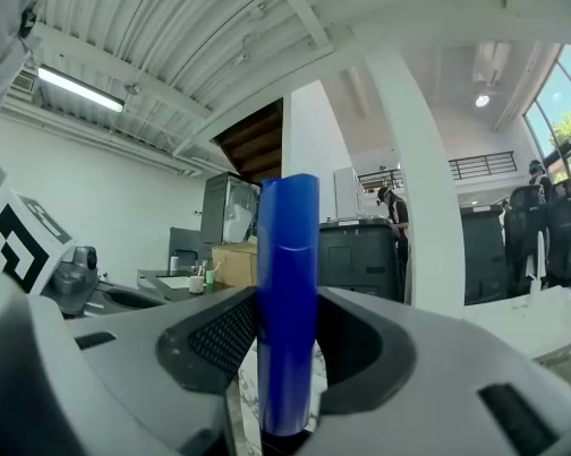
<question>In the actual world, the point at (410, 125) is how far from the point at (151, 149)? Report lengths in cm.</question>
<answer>354.8 cm.</answer>
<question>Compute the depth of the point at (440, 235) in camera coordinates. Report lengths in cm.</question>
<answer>56.2 cm.</answer>
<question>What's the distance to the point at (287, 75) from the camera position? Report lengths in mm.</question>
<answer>1183 mm.</answer>
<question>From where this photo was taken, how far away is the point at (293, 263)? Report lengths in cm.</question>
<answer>8.6 cm.</answer>
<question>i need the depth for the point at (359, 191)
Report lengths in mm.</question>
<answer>2405 mm.</answer>
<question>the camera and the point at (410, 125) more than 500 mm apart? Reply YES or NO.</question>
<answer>YES.</answer>
